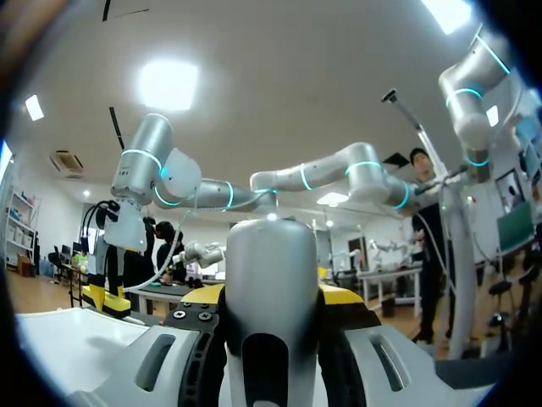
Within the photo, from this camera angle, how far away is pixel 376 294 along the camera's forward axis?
366.2 cm

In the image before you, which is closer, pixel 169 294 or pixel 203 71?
pixel 169 294

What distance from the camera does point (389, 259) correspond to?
10.785 ft

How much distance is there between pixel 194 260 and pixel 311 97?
2039 millimetres

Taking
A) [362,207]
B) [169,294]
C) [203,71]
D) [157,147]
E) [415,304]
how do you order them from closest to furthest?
1. [157,147]
2. [169,294]
3. [203,71]
4. [415,304]
5. [362,207]

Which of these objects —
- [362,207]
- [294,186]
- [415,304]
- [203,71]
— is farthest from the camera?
[362,207]

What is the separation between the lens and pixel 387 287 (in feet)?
10.35

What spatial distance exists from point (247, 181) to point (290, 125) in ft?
5.09

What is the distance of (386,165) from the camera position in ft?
9.45

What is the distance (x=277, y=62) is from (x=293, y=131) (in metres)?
1.02

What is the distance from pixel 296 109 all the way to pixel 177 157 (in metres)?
1.91

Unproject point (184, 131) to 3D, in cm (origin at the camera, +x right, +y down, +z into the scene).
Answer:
(-122.2, -105.9, 201.7)

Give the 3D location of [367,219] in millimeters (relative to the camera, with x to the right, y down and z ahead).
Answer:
(3010, 300, 5357)

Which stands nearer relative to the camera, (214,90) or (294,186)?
(294,186)

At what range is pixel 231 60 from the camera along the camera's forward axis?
1214 mm

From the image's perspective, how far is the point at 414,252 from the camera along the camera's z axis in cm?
262.7

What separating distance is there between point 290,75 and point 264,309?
76.29 inches

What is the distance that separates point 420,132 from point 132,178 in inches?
45.33

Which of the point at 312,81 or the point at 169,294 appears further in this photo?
the point at 312,81

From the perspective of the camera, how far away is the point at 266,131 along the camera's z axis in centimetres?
221.3

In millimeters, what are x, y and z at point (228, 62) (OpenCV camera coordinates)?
(-446, -1398, 1227)

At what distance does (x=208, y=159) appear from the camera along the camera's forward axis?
268.4cm

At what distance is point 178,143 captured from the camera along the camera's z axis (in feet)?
7.29
